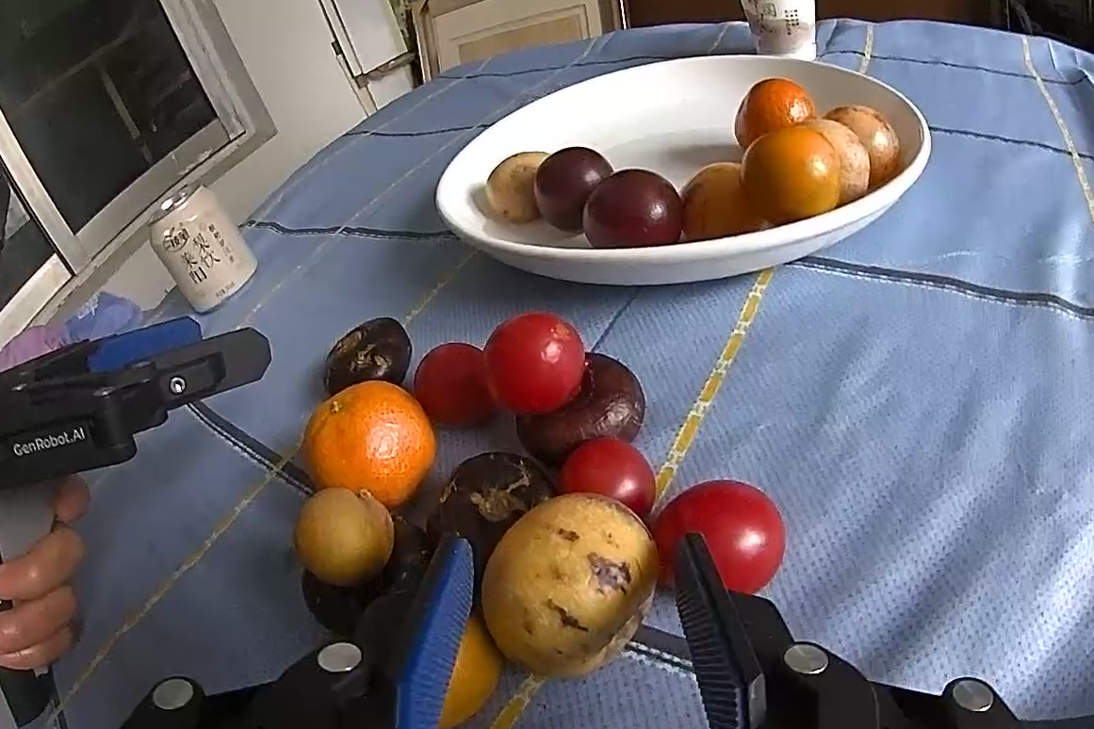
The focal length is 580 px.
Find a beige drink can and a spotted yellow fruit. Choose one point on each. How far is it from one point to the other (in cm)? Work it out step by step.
Beige drink can: at (202, 258), depth ≈ 35.5 cm
Spotted yellow fruit: at (566, 585), depth ≈ 11.5 cm
Gap across the image ≈ 31.0 cm
Depth gap = 35.5 - 11.5 = 24.0 cm
Distance = √(gap across the image² + depth gap²) = √(31.0² + 24.0²) = 39.2 cm
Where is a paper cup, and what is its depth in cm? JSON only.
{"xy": [775, 6], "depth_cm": 37.2}
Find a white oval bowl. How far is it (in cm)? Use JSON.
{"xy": [648, 113], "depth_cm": 35.5}
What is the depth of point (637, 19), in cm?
117.1
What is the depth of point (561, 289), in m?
0.257
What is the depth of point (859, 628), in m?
0.126
